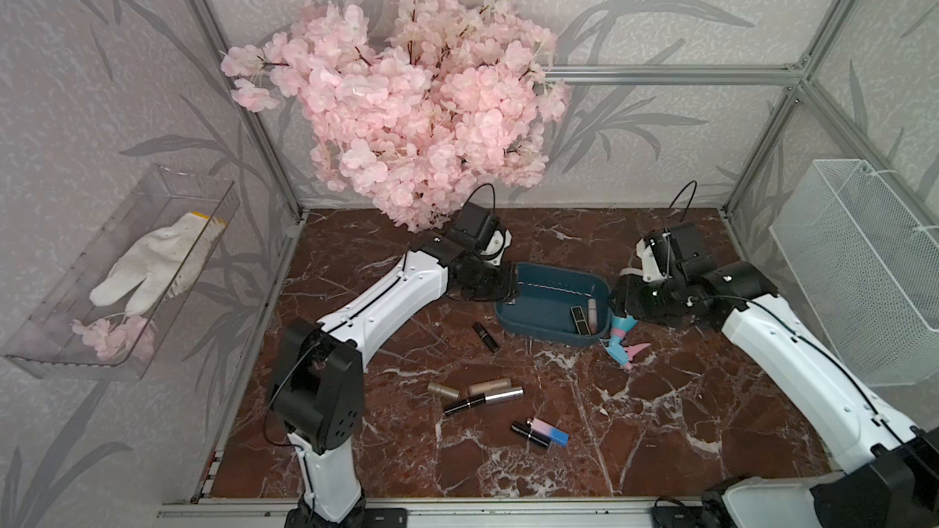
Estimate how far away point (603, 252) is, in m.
1.164
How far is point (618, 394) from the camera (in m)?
0.906
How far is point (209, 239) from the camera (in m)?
0.729
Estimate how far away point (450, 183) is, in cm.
71.8
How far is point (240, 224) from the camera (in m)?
1.022
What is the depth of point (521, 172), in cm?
71.7
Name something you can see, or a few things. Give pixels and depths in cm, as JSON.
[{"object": "pink blue gradient lipstick", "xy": [561, 436], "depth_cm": 84.3}, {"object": "black gold square lipstick", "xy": [582, 312], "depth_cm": 100.2}, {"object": "beige lipstick tube", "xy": [495, 384], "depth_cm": 90.5}, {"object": "white work glove", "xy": [162, 262], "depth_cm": 69.5}, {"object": "black silver mascara tube", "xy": [511, 393], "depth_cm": 88.7}, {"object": "small black lipstick tube", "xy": [483, 333], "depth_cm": 97.5}]
